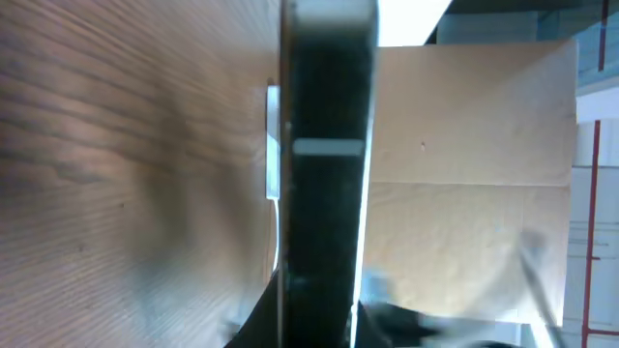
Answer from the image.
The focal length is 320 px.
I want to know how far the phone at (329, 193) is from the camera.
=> ~53mm
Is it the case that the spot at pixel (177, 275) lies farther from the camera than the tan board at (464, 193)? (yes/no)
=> No
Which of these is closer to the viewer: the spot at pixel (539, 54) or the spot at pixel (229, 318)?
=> The spot at pixel (229, 318)
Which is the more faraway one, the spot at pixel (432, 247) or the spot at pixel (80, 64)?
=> The spot at pixel (432, 247)
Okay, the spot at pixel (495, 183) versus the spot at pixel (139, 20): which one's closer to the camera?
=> The spot at pixel (139, 20)
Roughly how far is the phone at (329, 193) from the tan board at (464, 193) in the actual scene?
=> ~996mm
